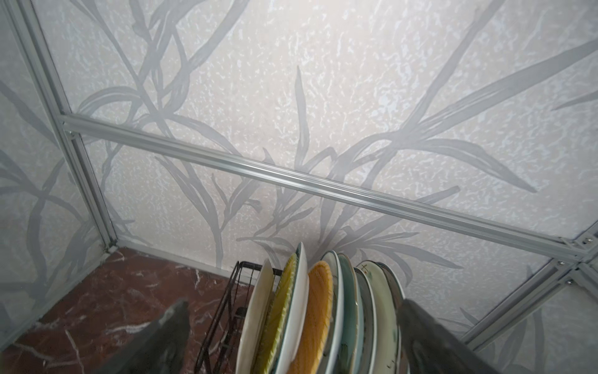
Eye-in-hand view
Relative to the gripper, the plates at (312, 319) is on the right.
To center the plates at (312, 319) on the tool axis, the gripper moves 3 centimeters to the right and 20 centimeters down.
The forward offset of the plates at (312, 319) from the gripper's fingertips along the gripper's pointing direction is 13 centimeters.
